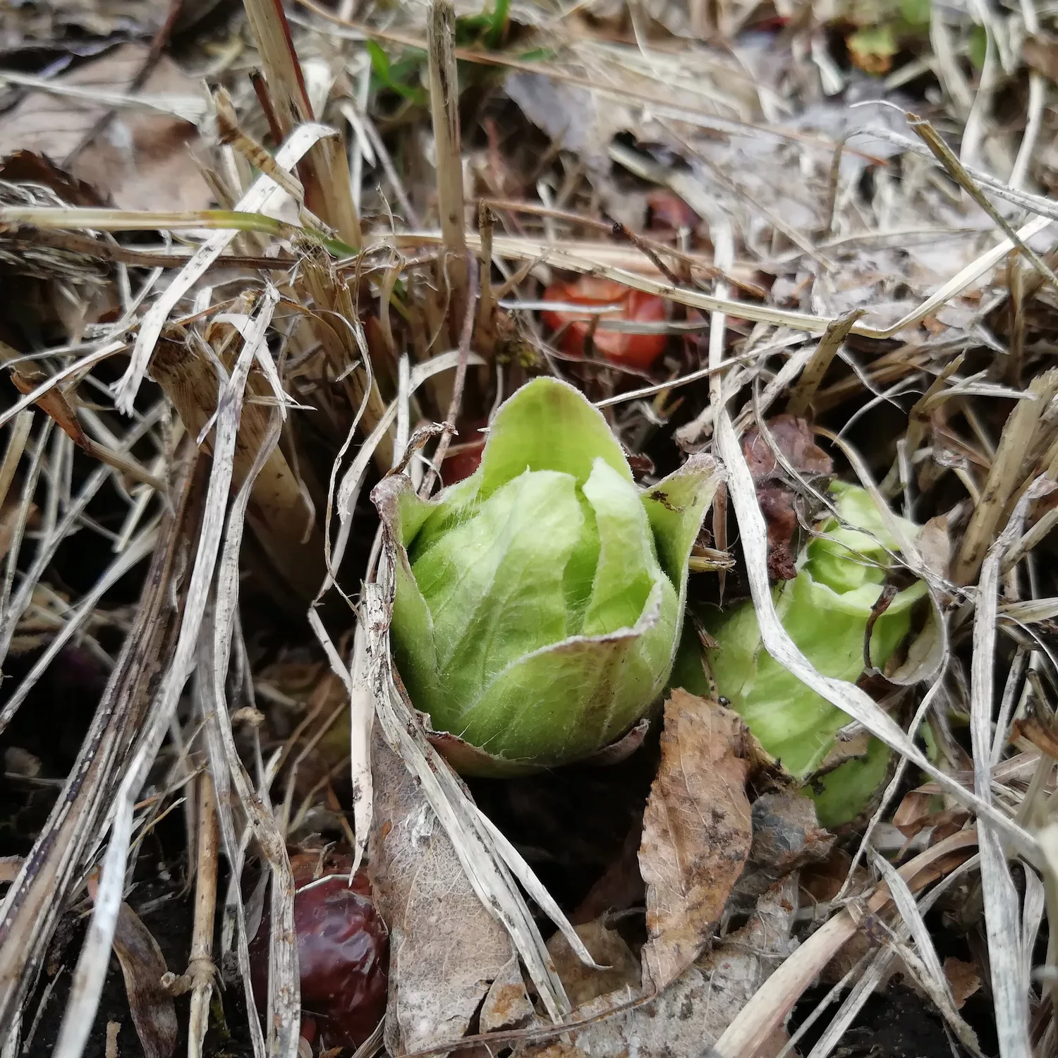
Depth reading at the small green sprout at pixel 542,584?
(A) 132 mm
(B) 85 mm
(A)
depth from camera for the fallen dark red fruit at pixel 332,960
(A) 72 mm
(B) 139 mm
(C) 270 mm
(B)
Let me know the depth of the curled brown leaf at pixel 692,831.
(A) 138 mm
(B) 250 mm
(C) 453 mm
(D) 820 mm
(A)
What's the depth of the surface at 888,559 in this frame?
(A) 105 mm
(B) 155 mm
(B)
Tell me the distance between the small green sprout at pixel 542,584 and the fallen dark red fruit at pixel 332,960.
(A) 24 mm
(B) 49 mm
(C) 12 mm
(B)
